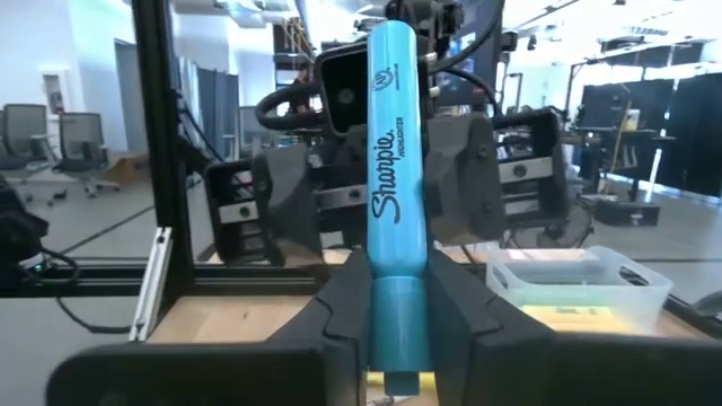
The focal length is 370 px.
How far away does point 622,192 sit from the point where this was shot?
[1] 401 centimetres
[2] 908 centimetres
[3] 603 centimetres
1
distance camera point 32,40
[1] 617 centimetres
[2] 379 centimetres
2
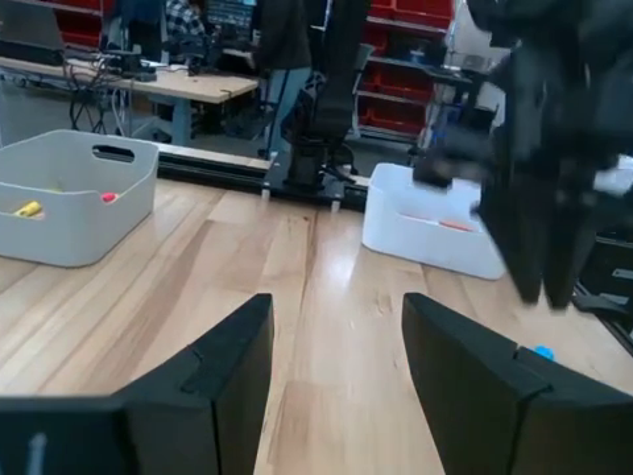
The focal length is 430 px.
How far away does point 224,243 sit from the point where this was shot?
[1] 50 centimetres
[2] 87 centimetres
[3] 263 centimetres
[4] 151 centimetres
1
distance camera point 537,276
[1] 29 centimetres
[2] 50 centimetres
1
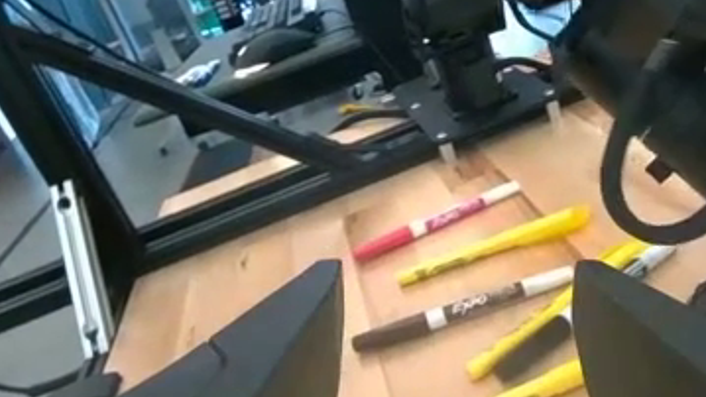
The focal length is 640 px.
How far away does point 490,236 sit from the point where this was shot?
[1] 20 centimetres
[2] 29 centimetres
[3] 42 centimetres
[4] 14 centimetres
3
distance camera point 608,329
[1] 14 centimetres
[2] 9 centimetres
2
